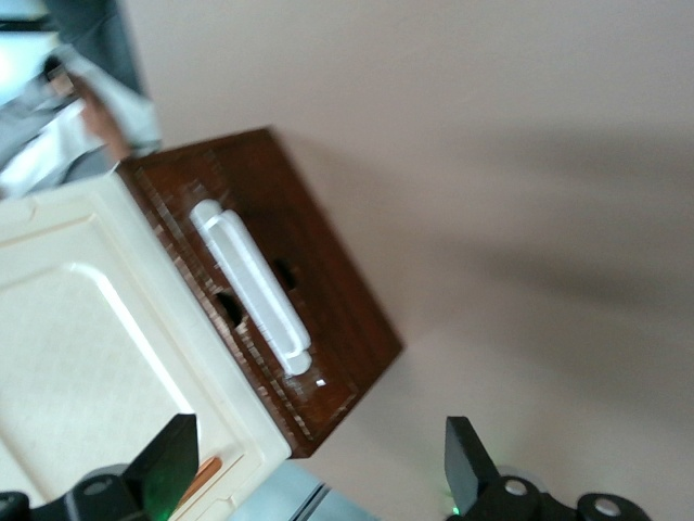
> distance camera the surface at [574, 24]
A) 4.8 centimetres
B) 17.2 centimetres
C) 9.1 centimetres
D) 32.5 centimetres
D)
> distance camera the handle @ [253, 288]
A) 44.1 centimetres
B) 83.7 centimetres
A)
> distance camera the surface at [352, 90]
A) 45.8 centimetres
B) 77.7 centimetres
A)
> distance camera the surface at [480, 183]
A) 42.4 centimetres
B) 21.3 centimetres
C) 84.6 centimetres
A)
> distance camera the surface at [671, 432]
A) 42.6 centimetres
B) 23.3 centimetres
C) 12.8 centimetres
A)
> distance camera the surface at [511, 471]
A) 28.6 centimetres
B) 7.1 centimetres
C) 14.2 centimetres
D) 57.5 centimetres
D)
